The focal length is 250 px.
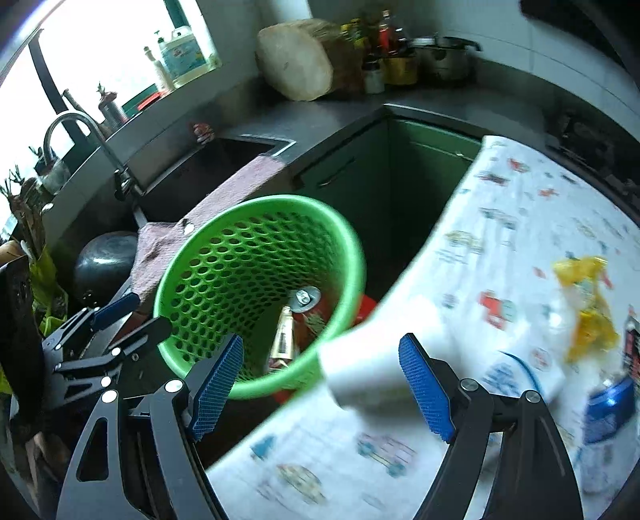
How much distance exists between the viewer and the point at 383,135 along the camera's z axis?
23.25 inches

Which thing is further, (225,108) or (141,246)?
(225,108)

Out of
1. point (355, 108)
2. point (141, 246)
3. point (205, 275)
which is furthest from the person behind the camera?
point (355, 108)

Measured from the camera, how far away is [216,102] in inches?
25.74

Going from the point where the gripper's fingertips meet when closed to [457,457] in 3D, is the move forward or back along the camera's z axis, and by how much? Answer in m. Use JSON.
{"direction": "back", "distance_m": 0.087}

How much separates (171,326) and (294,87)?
2.679 feet

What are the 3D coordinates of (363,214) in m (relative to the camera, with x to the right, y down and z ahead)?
(0.129, -0.169, 0.699)

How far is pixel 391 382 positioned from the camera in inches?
5.47

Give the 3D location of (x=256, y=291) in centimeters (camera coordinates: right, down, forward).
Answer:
(-12.0, 3.7, 45.7)

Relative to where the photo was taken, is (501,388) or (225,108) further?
(225,108)

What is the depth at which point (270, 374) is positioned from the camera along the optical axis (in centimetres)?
37.2

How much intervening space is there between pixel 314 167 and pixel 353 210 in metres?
0.199

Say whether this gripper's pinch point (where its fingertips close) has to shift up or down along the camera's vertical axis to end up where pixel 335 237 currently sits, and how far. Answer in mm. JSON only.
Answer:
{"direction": "up", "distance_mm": 78}

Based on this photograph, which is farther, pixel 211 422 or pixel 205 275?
pixel 205 275

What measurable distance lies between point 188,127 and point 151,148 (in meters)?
0.145

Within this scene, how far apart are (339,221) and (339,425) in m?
0.213

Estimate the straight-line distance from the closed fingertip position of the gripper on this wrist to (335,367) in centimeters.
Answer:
3.6

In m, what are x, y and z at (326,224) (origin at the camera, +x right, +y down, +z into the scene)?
(0.009, -0.059, 0.302)

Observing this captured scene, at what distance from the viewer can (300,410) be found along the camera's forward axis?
187 mm

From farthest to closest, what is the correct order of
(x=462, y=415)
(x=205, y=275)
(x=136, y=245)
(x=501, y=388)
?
(x=136, y=245) → (x=205, y=275) → (x=501, y=388) → (x=462, y=415)

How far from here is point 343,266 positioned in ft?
0.960

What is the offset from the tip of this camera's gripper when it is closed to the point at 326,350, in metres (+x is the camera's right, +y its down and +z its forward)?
(0.004, 0.018, 0.037)

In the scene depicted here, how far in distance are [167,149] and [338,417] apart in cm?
86.2

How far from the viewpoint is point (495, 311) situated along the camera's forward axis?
0.189m

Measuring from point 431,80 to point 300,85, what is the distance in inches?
18.13

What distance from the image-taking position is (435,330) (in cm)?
13.6

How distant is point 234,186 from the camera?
43.1 centimetres
